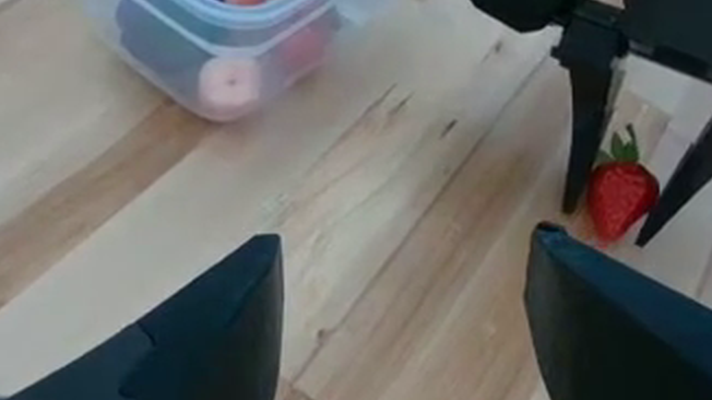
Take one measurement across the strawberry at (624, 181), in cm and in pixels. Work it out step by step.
Physical size: about 2.9 cm
Edges: (588, 198), (647, 171)
Size in pixels = sqrt((647 - 588)^2 + (198 - 171)^2) = 65 px
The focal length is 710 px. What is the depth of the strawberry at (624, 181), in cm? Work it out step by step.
Distance = focal length * physical size / size in pixels = 710 * 2.9 / 65 = 31.7 cm
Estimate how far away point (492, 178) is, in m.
0.34
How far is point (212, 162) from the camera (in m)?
0.31
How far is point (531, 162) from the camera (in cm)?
35.3
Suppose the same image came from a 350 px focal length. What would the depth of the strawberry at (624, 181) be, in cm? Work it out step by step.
Distance = focal length * physical size / size in pixels = 350 * 2.9 / 65 = 15.6 cm
